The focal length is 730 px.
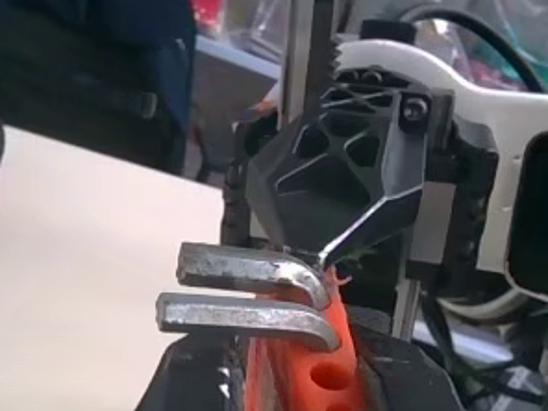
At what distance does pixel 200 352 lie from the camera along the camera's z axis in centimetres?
7.8

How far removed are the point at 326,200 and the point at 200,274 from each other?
4.3cm

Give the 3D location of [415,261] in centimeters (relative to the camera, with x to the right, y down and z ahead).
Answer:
(3.2, 1.3, 16.7)

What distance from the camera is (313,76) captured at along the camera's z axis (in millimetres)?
158

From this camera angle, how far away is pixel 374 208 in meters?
0.126

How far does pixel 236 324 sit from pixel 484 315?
22.6 cm

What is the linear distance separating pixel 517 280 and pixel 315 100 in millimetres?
67

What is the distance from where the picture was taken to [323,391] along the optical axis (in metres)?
0.080

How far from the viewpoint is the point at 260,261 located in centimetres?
9.2

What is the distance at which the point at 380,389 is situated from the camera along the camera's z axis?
7.6 centimetres

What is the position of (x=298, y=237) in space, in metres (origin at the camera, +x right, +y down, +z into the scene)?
(0.004, 0.005, 0.110)

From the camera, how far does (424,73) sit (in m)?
0.183

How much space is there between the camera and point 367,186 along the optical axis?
131 mm

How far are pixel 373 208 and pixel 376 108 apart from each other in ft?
0.109

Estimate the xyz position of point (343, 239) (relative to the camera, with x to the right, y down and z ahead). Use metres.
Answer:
(0.011, 0.006, 0.115)

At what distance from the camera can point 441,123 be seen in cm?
16.2
